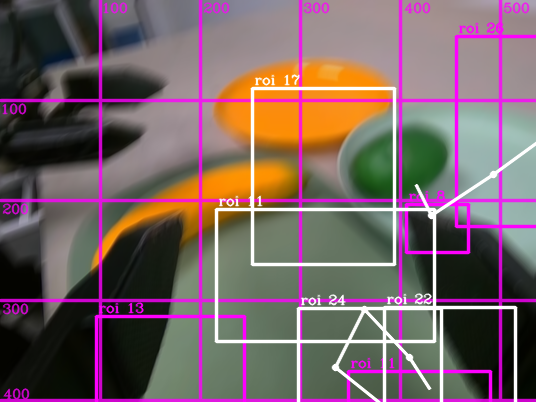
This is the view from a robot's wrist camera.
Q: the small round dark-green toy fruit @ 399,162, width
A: ~4.7 cm
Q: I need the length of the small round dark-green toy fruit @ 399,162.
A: ~7.3 cm
